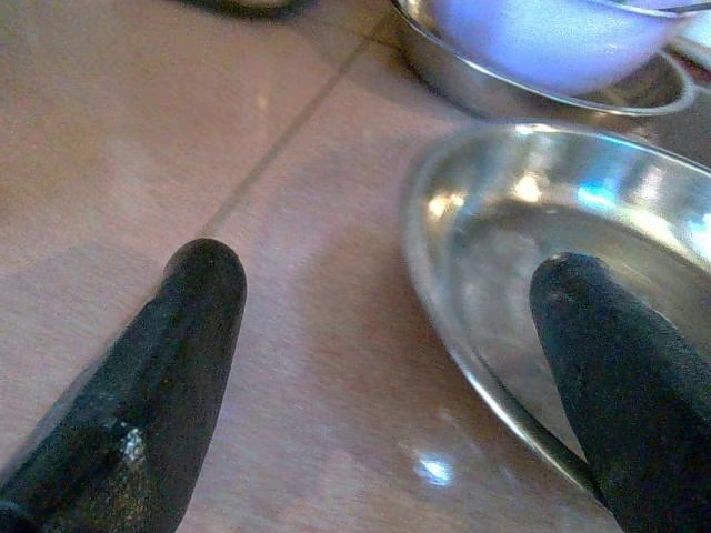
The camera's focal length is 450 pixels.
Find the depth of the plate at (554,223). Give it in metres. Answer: roughly 0.170 metres
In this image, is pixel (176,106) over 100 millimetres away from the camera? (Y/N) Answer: Y
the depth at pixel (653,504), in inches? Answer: roughly 2.5 inches
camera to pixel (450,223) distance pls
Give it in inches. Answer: roughly 6.0 inches
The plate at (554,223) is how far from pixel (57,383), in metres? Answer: roughly 0.165 metres
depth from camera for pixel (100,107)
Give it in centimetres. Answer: roughly 17.2 centimetres
